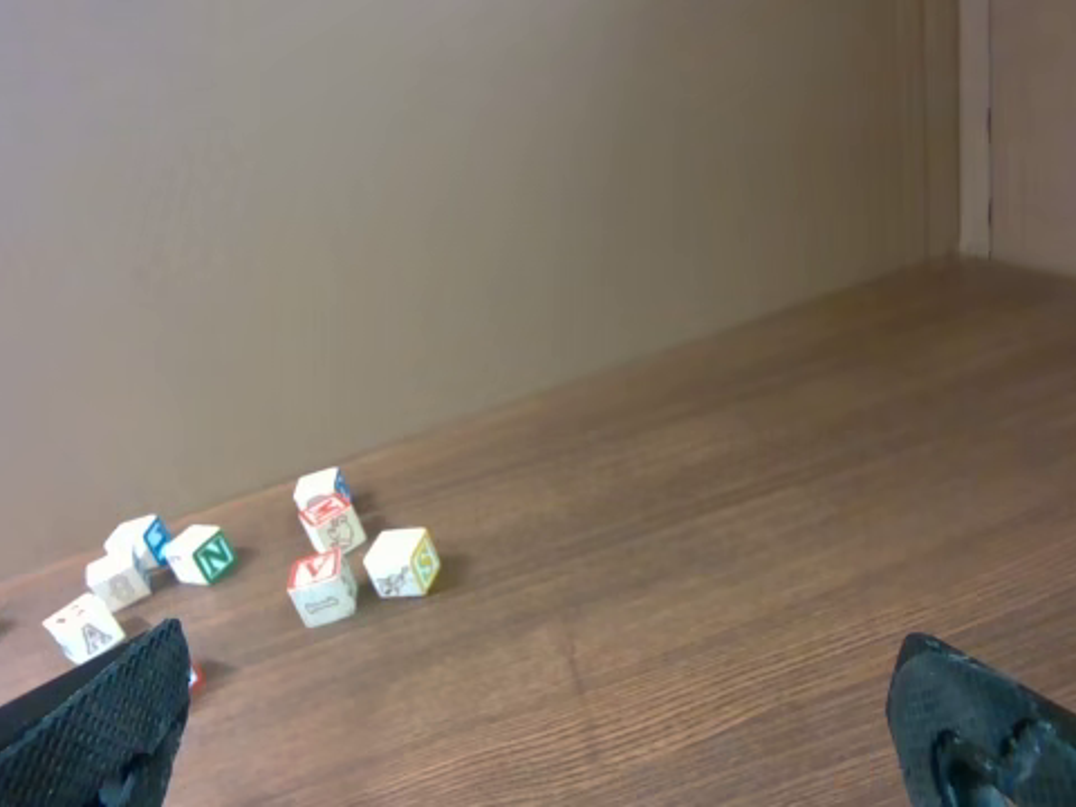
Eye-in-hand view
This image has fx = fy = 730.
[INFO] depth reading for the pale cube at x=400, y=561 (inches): 17
